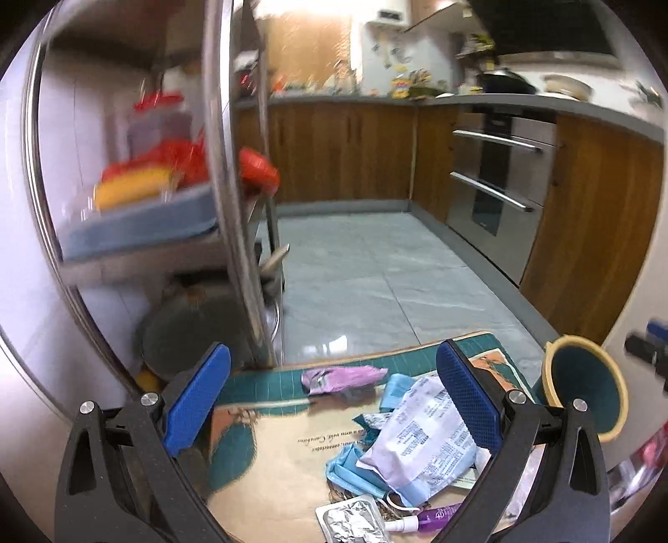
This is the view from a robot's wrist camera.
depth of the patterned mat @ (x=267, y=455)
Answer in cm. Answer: The camera is 26.8 centimeters from the patterned mat @ (x=267, y=455).
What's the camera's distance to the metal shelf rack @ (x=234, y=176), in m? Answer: The depth is 0.241 meters.
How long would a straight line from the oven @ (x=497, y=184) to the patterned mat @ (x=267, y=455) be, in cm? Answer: 108.9 centimeters
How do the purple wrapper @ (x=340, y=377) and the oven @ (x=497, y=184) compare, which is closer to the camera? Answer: Closer: the purple wrapper
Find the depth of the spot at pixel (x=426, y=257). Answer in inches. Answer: I'd estimate 46.8 inches.
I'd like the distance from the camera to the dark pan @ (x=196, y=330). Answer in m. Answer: Somewhere near 0.472 meters.
